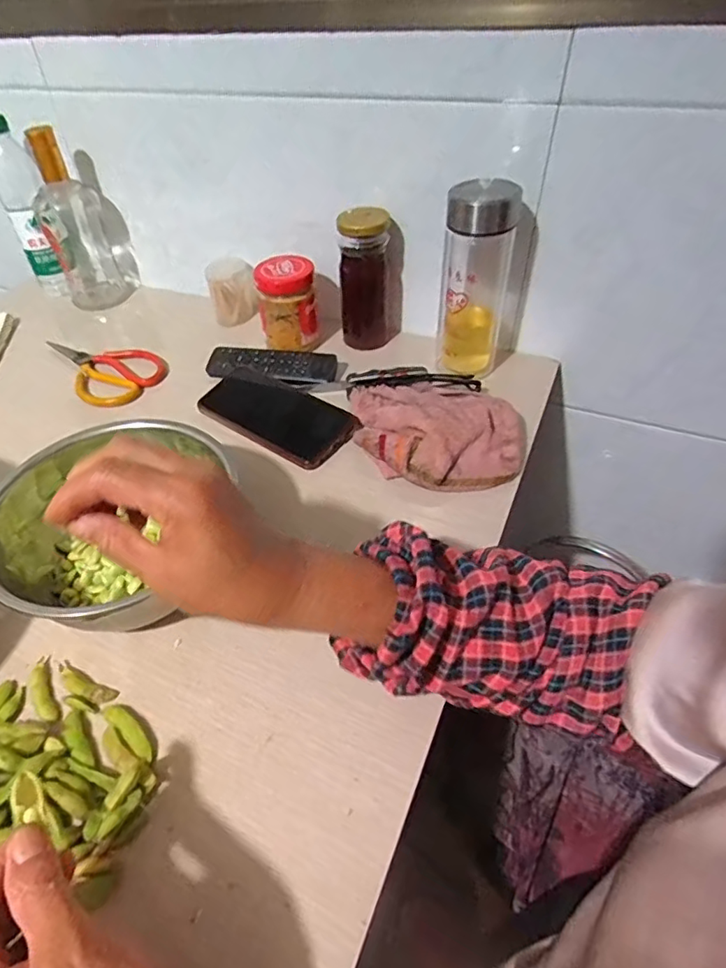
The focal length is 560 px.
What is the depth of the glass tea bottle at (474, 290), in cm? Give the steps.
Opposite edges: (486, 178), (469, 375)
Physical size across the view ≈ 20.2 cm
Size in the image = √((486 − 469)² + (375 − 178)²) = 198 px
Depth = focal length × physical size ÷ size in the image = 560 × 20.2 ÷ 198 = 57.1 cm
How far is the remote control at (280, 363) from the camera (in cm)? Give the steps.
Opposite edges: (207, 362), (339, 370)
Physical size across the view ≈ 15.1 cm
Size in the image = √((339 − 207)² + (370 − 362)²) = 132 px
Depth = focal length × physical size ÷ size in the image = 560 × 15.1 ÷ 132 = 64.1 cm
